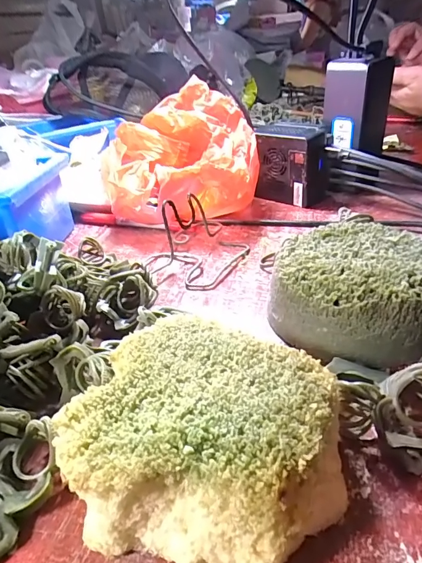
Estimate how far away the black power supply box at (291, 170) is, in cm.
42.9
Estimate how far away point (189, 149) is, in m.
0.350
